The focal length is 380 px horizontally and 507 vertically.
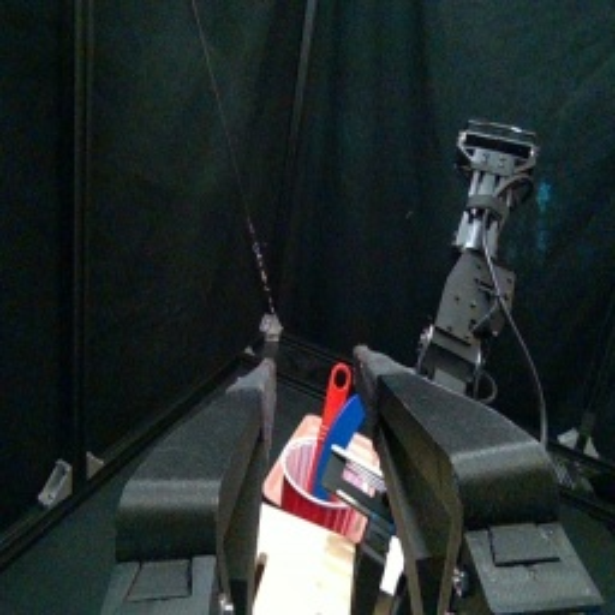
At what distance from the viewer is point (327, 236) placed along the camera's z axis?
913 millimetres

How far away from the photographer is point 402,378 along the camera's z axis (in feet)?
0.364

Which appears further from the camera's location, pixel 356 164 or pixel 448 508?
pixel 356 164

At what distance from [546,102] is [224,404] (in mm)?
879

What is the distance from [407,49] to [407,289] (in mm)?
392

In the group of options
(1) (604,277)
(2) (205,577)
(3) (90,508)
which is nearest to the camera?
(2) (205,577)

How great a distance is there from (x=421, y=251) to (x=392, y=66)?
0.310m

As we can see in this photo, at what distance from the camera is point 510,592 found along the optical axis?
0.063m

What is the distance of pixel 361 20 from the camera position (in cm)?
82.1

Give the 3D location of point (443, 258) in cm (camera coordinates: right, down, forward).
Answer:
(30.4, -8.5, 84.1)

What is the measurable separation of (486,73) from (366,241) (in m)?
0.358

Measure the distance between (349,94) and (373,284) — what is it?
0.330 m

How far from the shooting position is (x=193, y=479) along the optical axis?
7.4cm

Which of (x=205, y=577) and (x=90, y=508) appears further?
(x=90, y=508)

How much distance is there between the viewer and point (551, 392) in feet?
2.666

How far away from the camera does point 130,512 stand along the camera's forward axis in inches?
2.76

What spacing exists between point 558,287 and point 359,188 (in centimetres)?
45.4

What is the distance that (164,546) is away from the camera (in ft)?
0.228

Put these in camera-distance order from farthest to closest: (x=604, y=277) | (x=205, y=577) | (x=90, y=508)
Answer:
(x=604, y=277) > (x=90, y=508) > (x=205, y=577)

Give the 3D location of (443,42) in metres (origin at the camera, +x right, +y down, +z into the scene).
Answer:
(0.285, -0.420, 0.782)

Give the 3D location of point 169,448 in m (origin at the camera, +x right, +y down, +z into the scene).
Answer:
(-0.031, 0.024, 0.085)

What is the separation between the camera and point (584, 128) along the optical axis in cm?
73.3
